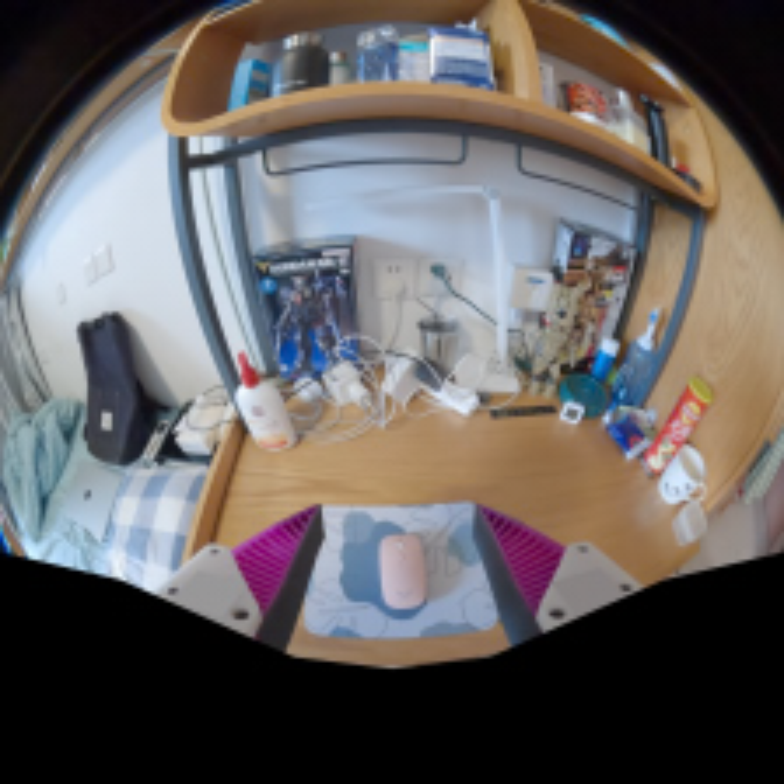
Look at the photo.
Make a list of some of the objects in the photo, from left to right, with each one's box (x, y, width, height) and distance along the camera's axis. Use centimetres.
white power strip: [140, 420, 35, 49], 67.0 cm
white bottle with red nozzle: [234, 354, 64, 98], 46.8 cm
blue robot model box: [256, 238, 101, 144], 54.0 cm
blue mouse pad: [304, 504, 193, 133], 34.9 cm
white desk lamp: [304, 186, 214, 206], 66.0 cm
pink computer mouse: [378, 532, 49, 77], 35.5 cm
silver metal cup: [416, 318, 42, 60], 60.7 cm
clear blue bottle: [609, 308, 53, 105], 55.4 cm

